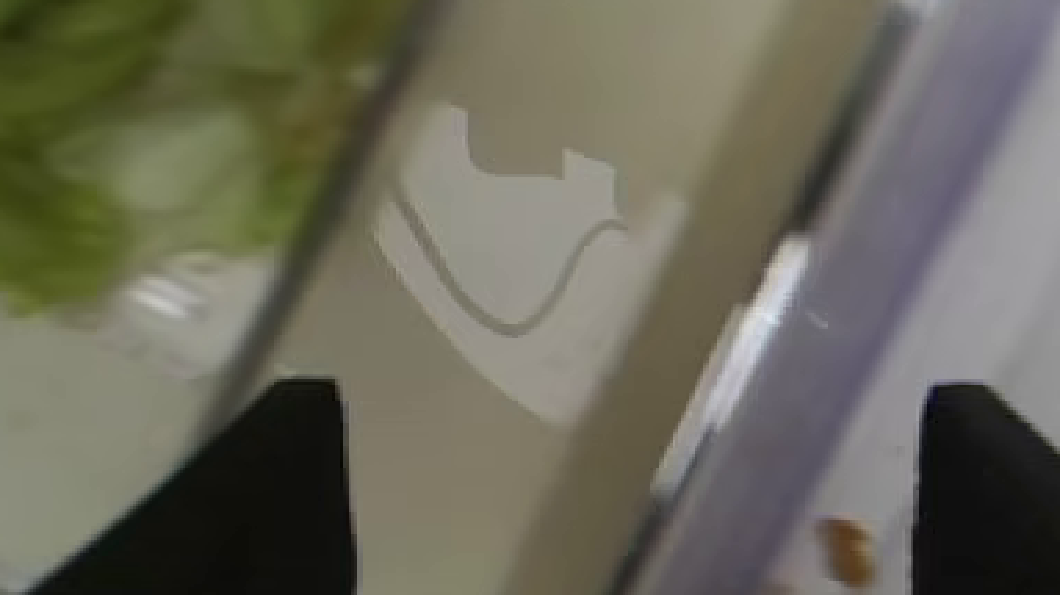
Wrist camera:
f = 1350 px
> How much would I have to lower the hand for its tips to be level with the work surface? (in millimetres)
69 mm.
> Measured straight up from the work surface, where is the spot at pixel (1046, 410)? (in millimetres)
0 mm.
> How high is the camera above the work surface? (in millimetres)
176 mm.
